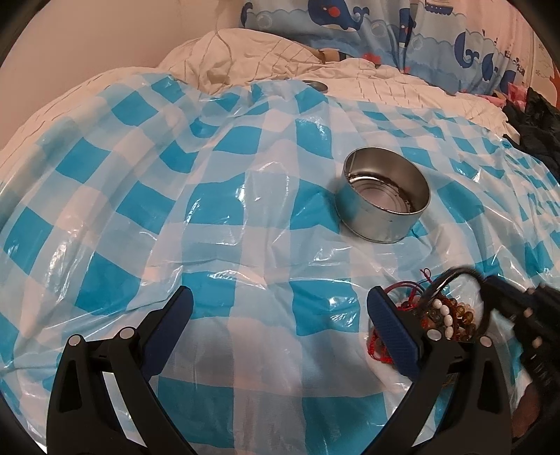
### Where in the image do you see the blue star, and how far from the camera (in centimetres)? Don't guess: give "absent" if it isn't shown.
absent

### Locate the rumpled cream quilt and estimate the distance from the camera (centimetres). Don't guess: give "absent" if it isn't shown.
244,52, 61.2 cm

### Depth-wise, which is further back, the blue-and-white checked plastic sheet located at 210,210 or point 446,116? Tell me briefly. Don't guess: give "absent" if it isn't shown.
Point 446,116 is farther.

### Where in the image can you see a round empty metal tin? Don't guess: give "absent" if it isn't shown.
383,194

